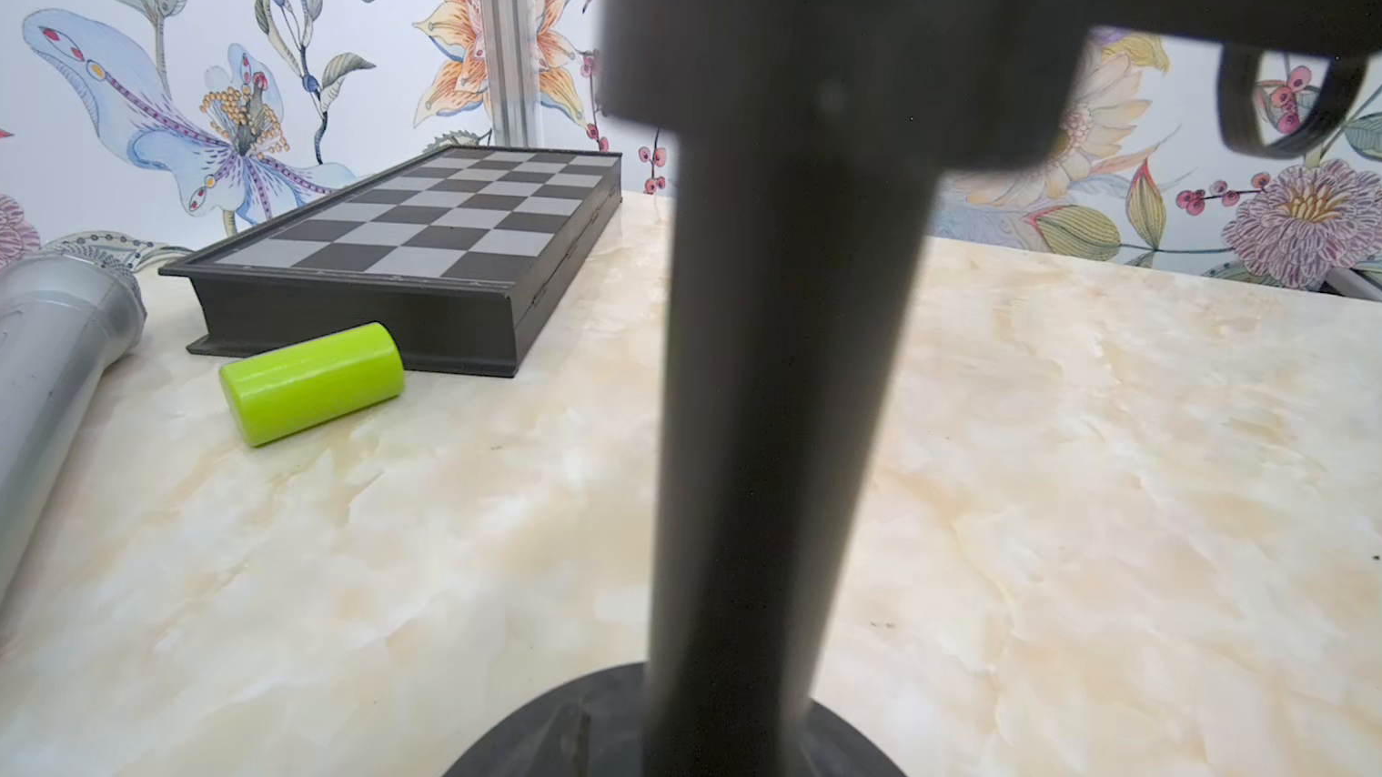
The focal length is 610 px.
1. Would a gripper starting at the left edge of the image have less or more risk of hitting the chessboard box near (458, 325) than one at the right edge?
More
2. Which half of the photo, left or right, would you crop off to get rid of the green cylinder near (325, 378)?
Left
